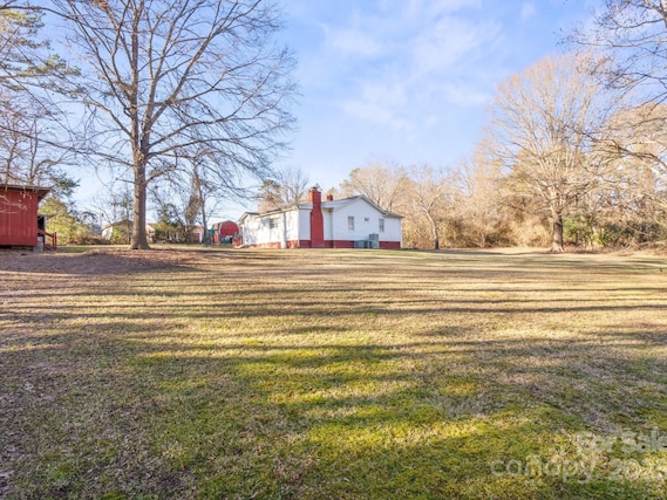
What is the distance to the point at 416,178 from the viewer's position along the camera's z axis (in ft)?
123

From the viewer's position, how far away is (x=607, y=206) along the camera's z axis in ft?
51.3

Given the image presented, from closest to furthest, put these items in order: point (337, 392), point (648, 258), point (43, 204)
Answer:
point (337, 392) < point (648, 258) < point (43, 204)

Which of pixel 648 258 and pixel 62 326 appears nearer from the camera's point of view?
pixel 62 326

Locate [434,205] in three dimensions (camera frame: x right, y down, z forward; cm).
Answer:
(955, -423, 3550)

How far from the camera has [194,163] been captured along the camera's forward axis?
1302 centimetres

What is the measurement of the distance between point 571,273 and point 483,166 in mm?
22133

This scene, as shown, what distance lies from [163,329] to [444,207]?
3391 centimetres

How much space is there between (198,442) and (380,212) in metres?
27.5

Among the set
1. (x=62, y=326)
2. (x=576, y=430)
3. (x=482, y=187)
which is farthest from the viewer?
(x=482, y=187)

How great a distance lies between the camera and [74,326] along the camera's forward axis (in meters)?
4.39

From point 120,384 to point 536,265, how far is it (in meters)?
14.9

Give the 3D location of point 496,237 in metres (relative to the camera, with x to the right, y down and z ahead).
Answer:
(14.95, -1.18, 34.51)

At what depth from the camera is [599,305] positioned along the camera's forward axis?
20.0 ft

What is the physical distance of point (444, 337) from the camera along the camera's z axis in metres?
4.13

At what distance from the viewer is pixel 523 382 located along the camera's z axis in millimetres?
2932

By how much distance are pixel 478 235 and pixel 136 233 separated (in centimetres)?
2954

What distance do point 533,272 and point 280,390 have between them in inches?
425

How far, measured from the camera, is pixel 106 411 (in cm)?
242

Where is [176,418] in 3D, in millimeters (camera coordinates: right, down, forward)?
(-1006, 1079, 2335)

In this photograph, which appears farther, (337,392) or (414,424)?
(337,392)

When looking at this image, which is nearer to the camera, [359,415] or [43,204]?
[359,415]

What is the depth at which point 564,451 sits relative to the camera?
6.71 ft
